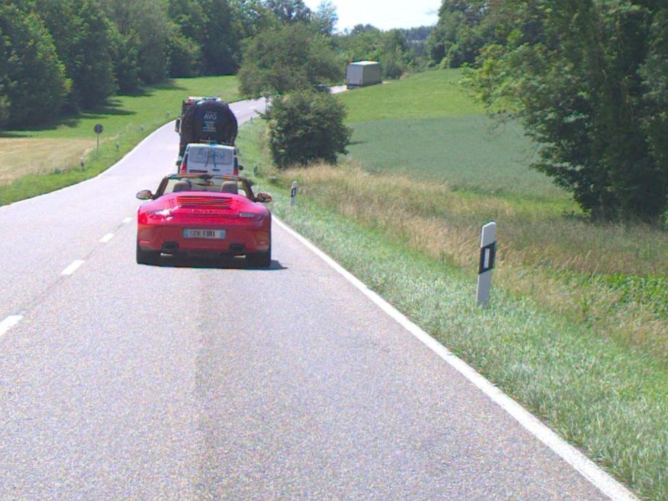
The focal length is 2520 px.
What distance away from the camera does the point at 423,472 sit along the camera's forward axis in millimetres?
12416

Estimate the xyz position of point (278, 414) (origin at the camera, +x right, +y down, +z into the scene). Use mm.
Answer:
(-330, 959, 14863)

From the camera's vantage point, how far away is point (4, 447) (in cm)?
1303

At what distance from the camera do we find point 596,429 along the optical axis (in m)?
13.6

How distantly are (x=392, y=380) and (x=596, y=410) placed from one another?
297cm

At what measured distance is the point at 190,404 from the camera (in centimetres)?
1527

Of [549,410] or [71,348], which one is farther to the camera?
[71,348]

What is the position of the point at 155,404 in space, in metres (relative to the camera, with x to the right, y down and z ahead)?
(-1.08, 0.93, 15.36)

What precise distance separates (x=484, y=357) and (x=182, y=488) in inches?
320

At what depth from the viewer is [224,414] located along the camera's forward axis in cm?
1488

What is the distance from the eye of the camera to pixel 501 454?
1322 cm

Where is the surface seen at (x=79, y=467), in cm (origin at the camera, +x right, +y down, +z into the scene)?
(-124, 105, 1227)

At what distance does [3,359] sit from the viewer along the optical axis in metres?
18.4

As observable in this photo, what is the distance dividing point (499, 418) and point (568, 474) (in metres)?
2.57

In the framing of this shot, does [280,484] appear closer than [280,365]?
Yes

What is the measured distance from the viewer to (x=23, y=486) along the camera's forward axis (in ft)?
37.9

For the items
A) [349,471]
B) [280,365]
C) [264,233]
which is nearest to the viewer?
[349,471]

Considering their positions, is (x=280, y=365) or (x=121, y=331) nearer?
(x=280, y=365)

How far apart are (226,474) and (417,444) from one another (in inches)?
69.0

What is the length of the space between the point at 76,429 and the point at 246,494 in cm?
278

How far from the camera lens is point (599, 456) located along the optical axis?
1324cm

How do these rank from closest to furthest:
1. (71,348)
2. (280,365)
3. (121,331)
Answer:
(280,365) < (71,348) < (121,331)

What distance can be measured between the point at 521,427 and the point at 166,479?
3.26 metres
